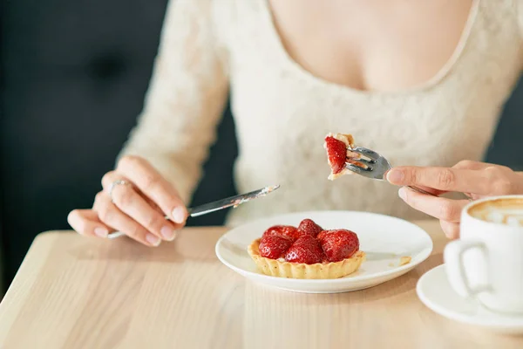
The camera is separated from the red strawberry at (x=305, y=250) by 92.2 cm.
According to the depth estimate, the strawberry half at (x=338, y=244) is 92.2 cm from the camera.
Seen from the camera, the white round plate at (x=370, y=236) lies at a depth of 103.3 cm.
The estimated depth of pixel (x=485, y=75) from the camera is 127.1 cm.
